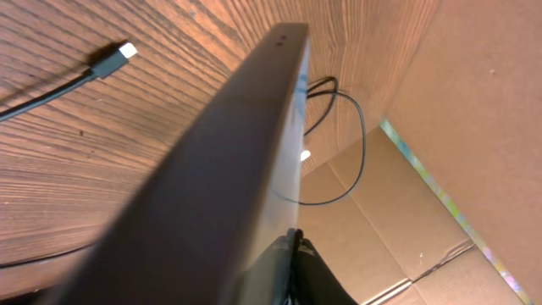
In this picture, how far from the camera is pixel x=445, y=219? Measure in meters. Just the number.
0.822
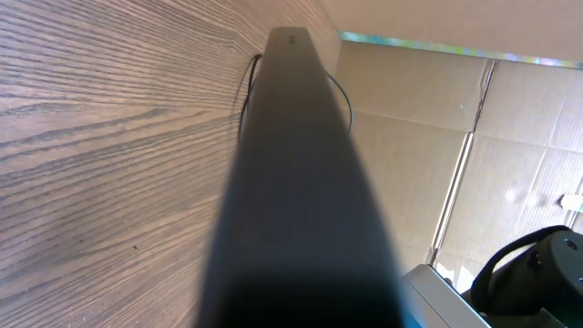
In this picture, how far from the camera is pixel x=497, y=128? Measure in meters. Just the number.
0.849
